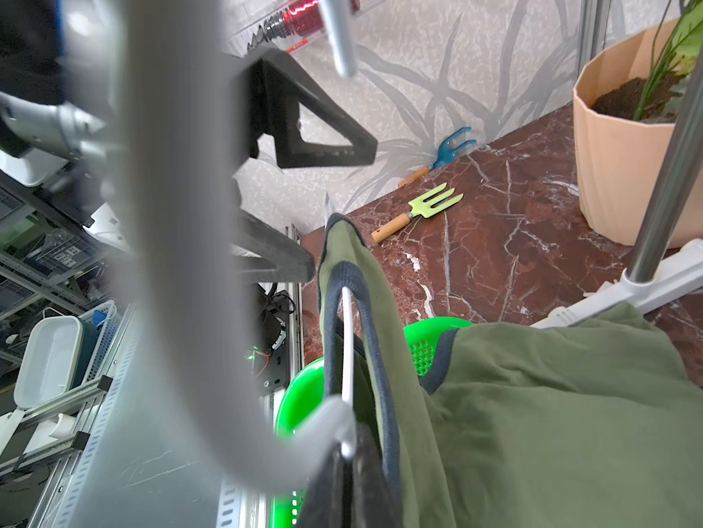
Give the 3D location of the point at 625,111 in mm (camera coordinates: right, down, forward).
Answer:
(344, -179, 382)

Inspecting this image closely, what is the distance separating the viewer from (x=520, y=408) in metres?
0.242

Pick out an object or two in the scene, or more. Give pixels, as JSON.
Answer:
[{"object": "white hanger", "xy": [170, 206]}]

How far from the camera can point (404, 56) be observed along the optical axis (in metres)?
0.582

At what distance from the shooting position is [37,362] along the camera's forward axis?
0.883m

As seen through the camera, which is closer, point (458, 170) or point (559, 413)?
point (559, 413)

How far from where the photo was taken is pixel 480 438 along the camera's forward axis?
9.36 inches

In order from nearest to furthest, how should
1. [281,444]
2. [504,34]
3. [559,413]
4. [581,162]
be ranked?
[281,444]
[559,413]
[581,162]
[504,34]

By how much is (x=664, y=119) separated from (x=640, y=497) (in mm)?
377

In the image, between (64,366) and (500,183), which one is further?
(64,366)

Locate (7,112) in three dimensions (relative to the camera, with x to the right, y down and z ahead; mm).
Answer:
(-199, -81, 166)

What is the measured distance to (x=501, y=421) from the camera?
24.0cm

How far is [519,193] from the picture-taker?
1.746ft

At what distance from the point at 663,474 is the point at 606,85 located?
0.414 metres

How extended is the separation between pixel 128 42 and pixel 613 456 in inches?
12.79

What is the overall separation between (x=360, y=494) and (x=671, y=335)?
0.436 meters

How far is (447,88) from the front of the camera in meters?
0.632

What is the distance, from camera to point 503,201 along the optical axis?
53.8 centimetres
